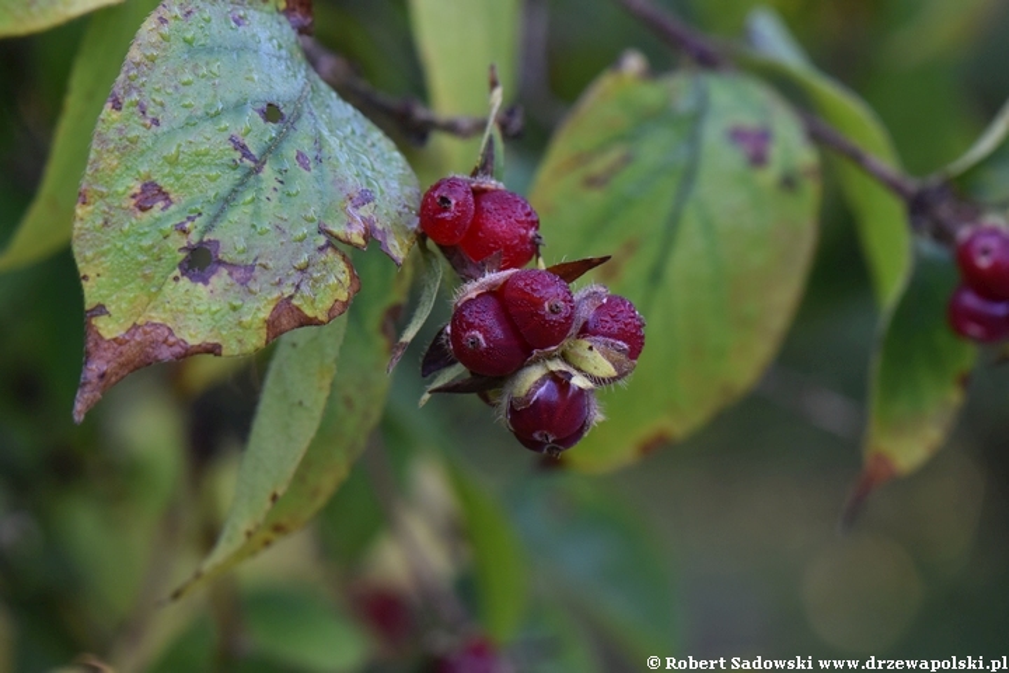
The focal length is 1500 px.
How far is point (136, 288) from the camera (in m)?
0.09
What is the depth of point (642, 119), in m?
0.15
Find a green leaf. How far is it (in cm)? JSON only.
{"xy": [683, 239], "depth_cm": 14.4}
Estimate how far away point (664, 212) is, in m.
0.14
